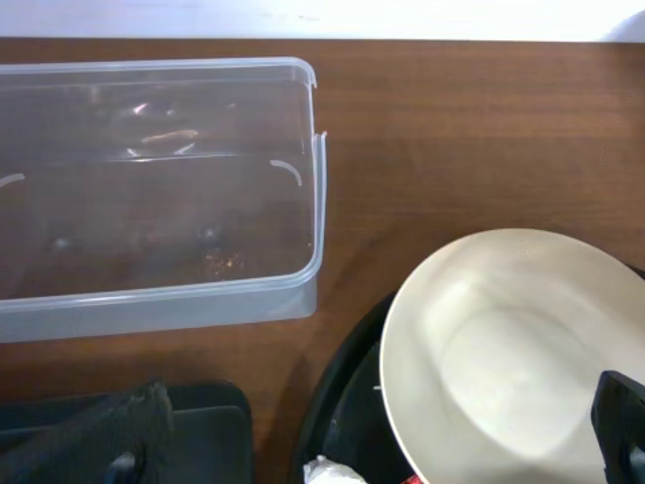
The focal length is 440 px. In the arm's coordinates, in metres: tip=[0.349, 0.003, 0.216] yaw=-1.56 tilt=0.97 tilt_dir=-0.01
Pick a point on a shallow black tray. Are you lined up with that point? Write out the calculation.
Shallow black tray: pixel (347, 434)
Spot straight below the gripper: (370, 460)
Error right in the picture ≈ -0.016 m
Error up in the picture ≈ 0.015 m
Picture right, in the arm's axes = (cos(yaw), sin(yaw)) = (cos(-1.56), sin(-1.56)) = (0.011, -1.000)
Picture up, in the arm's axes = (-sin(yaw), cos(yaw)) = (1.000, 0.011)
Move = error right × picture right + error up × picture up = -0.016 × (0.011, -1.000) + 0.015 × (1.000, 0.011) = (0.015, 0.016) m
New position = tip + move = (0.349, 0.003) + (0.015, 0.016) = (0.364, 0.019) m
Length of the move = √(0.015² + 0.016²) = 0.022 m
Lined up (within 0.02 m)? 0.022 ≥ 0.02, so no
